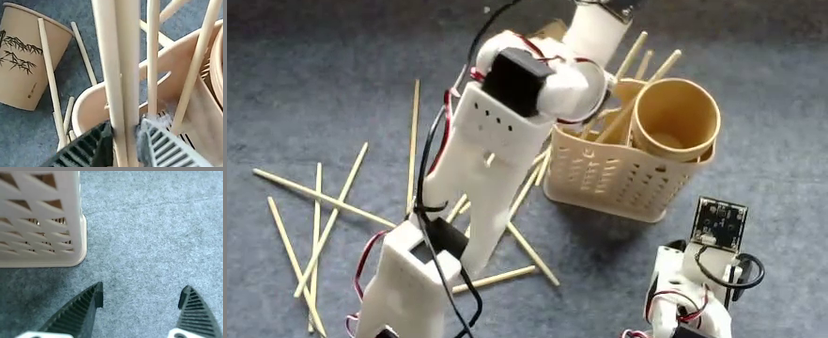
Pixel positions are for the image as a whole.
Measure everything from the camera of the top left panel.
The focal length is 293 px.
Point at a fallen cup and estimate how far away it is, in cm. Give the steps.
Location: (19, 57)
Edges: (7, 105), (40, 13)
Size in pixels = √((40 − 7)² + (105 − 13)²) = 98 px
Physical size ≈ 9.0 cm
Depth = focal length × physical size / size in pixels = 293 × 9.0 / 98 = 26.9 cm
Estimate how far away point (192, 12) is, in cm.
32.8
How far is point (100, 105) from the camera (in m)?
0.179
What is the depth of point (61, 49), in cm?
29.1
